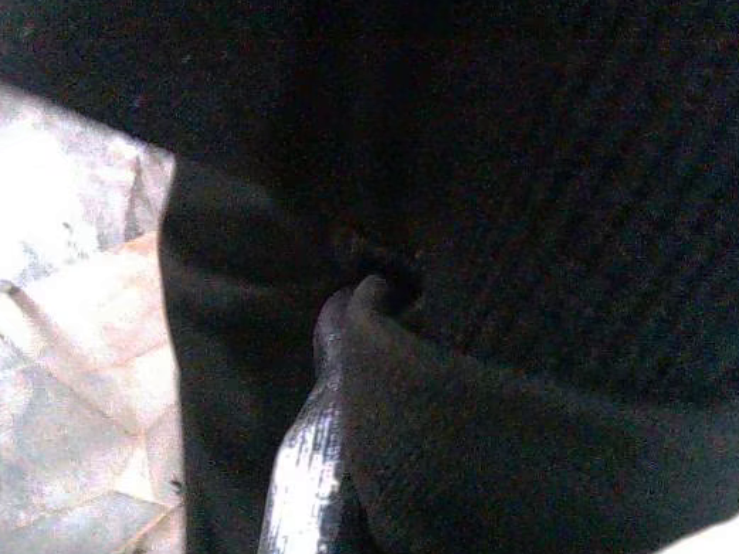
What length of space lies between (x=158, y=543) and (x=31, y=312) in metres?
0.410

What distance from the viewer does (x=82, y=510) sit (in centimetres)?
75.9

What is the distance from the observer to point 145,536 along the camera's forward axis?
73.8 centimetres

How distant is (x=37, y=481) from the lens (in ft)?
2.562

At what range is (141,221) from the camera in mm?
917

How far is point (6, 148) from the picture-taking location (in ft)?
3.405

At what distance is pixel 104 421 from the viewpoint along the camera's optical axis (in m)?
0.799

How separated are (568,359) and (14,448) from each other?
0.942 metres

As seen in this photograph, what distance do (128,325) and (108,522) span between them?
272mm

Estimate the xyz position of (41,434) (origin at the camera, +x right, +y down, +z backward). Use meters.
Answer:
(-0.465, 0.223, -0.804)

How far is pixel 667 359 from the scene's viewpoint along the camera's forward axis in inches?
2.10

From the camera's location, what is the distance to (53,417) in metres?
0.812

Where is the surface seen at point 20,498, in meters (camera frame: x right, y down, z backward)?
(-0.479, 0.304, -0.776)

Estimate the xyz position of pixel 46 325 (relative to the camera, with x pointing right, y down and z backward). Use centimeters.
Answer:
(-49.3, 7.4, -86.9)

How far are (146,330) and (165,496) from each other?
236mm

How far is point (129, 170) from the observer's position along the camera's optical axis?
0.964 metres

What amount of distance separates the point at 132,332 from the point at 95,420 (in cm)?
13.2

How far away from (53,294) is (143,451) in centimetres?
30.2
